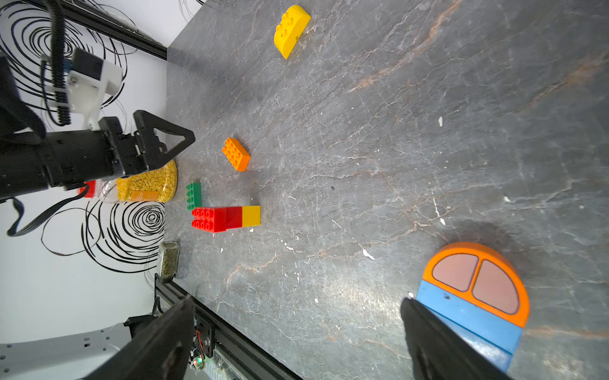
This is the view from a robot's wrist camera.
The forward distance from the fingertips along the tool axis to the yellow rounded-top lego brick at <295, 19> is 0.316 m.
In the wrist view, the vertical jog that puts the tool tip in line with the yellow rounded-top lego brick at <295, 19> is 0.157 m up.
Lining my fingers up with the yellow rounded-top lego brick at <295, 19> takes a sideways move of 0.008 m to the left.
